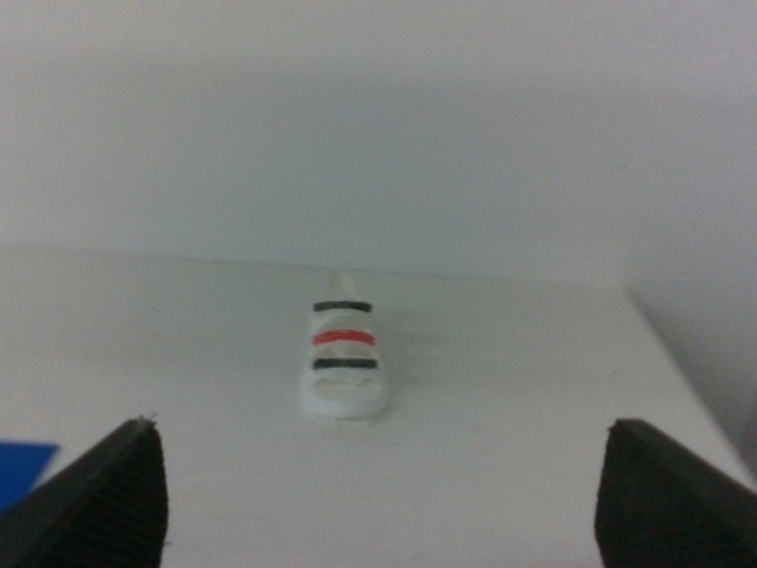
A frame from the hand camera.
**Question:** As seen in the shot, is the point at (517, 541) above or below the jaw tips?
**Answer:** Below.

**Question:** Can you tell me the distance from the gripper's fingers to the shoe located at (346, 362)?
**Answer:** ~32.1cm.

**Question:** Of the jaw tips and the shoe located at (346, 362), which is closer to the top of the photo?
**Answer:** The shoe located at (346, 362).

